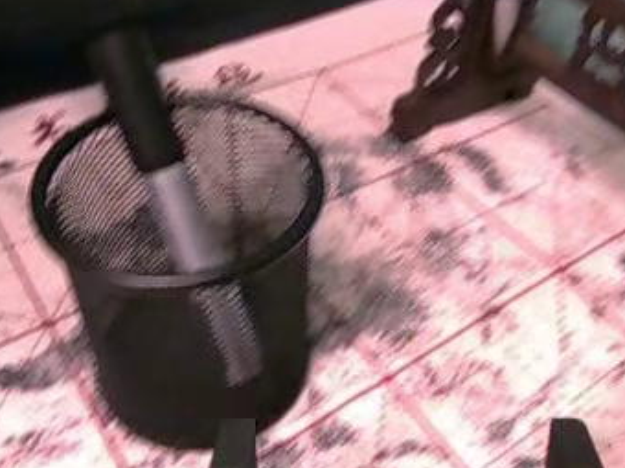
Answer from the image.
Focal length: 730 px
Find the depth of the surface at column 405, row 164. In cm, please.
41.3cm
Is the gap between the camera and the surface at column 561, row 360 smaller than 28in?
Yes
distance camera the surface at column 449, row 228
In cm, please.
37.9cm
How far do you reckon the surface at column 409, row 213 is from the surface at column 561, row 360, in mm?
113mm
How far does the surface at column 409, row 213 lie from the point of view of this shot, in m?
0.387m
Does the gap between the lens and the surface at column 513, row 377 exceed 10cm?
Yes
